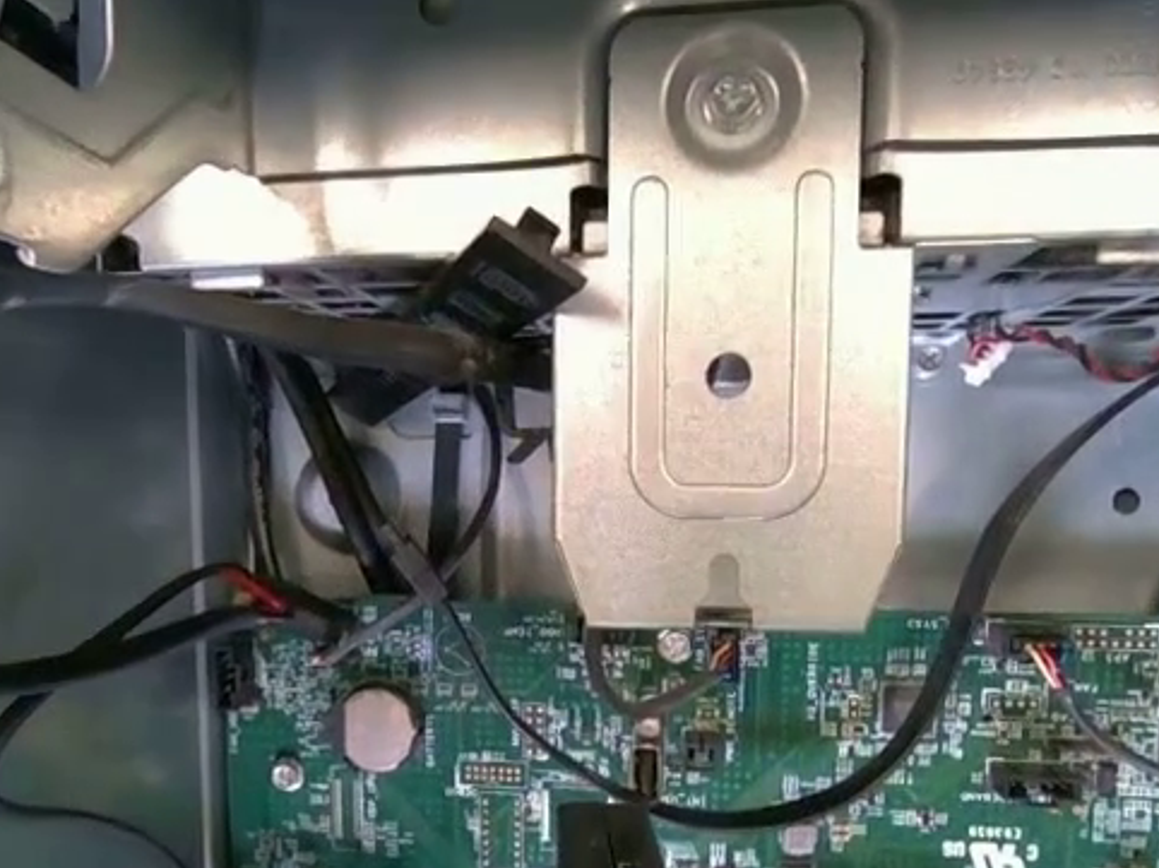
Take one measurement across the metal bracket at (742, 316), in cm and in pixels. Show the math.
Physical span ~ 4.7 cm
Edge pixels: (561, 314), (907, 318)
Span in the image = sqrt((907 - 561)**2 + (318 - 314)**2) = 346 px
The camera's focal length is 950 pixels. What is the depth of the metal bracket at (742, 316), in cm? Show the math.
Distance from the camera = focal length * physical span / span in the image = 950 * 4.7 / 346 = 12.9 cm
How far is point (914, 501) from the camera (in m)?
0.220
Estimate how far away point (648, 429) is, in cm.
13.4
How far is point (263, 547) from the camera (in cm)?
24.6
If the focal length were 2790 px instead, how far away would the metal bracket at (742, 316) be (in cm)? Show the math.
Distance from the camera = focal length * physical span / span in the image = 2790 * 4.7 / 346 = 37.9 cm
